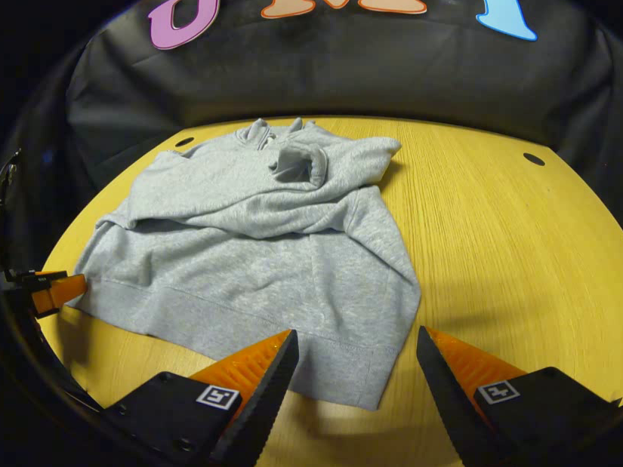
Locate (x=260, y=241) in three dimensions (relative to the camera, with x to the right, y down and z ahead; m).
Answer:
(-0.052, 0.008, 0.237)

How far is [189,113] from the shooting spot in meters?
0.583

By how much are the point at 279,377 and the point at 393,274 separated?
0.134 metres

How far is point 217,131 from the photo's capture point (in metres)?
0.563

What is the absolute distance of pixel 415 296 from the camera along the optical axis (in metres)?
0.176

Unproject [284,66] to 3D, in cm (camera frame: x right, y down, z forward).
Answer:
(-9.0, -45.2, 44.6)

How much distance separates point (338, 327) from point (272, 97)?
0.607 meters

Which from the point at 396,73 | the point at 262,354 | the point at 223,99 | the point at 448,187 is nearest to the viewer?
the point at 262,354

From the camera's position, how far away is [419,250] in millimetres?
216

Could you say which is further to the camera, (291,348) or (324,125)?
(324,125)

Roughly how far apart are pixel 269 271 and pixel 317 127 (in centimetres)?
31.5

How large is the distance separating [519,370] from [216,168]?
389 millimetres

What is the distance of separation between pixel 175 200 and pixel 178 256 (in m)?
0.083

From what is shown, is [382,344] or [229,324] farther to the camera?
[229,324]

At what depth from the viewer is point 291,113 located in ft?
1.837

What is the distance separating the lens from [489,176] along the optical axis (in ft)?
0.989

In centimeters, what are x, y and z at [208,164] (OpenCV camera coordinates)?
(-16.1, -11.7, 33.0)

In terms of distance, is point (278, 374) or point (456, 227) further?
point (456, 227)

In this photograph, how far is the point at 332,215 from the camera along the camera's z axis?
0.225 metres

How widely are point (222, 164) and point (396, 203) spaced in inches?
9.93

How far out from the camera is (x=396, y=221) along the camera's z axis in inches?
9.80

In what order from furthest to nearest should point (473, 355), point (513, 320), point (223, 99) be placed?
point (223, 99) > point (513, 320) > point (473, 355)

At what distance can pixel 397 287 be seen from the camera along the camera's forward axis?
183 mm
